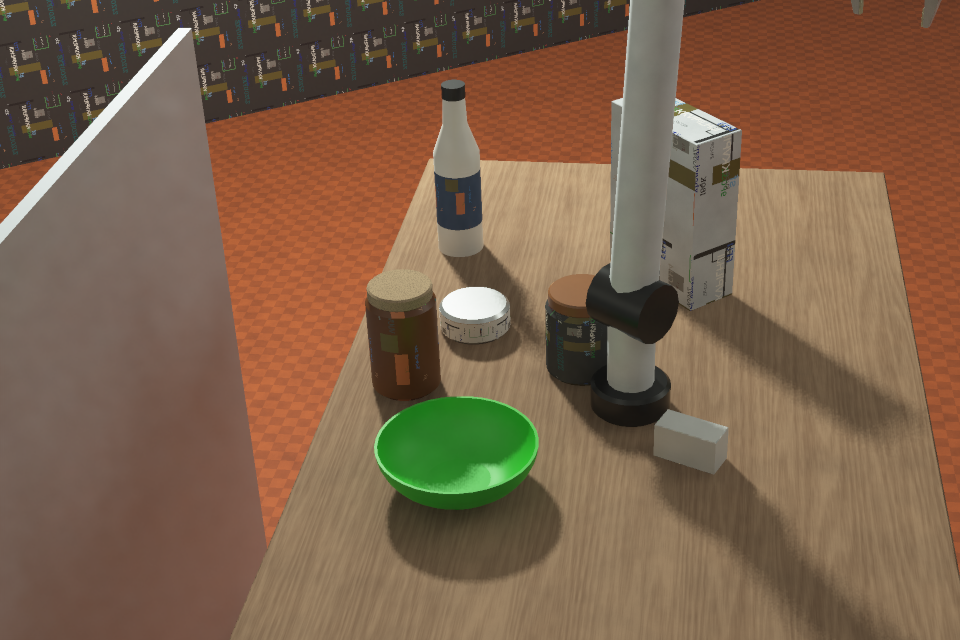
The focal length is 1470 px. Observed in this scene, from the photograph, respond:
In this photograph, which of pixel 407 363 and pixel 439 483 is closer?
pixel 439 483

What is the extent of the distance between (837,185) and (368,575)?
39.54 inches

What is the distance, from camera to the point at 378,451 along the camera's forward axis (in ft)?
4.946

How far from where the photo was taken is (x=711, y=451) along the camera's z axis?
59.50 inches

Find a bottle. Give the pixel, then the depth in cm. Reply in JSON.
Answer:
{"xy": [457, 177], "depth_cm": 188.2}

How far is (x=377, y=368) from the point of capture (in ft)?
5.404

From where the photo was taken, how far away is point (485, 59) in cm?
476.7

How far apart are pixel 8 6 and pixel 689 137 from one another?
2.833 meters

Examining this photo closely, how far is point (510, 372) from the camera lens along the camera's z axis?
1.703m

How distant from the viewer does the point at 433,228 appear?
6.609 feet

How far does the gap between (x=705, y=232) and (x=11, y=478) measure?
851 millimetres

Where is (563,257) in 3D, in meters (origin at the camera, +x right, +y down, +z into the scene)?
(0.109, -0.082, 1.931)

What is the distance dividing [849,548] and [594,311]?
0.359 metres

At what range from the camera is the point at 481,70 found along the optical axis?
470.6 cm

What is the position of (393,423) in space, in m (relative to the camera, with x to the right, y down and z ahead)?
(-0.091, 0.109, 1.546)

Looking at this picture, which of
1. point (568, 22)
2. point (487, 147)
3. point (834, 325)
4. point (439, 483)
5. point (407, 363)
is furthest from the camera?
point (568, 22)

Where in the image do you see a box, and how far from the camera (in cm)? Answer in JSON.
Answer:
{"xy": [690, 441], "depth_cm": 152.0}

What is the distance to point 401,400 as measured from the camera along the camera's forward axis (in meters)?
1.659

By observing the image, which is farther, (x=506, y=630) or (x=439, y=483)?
(x=439, y=483)
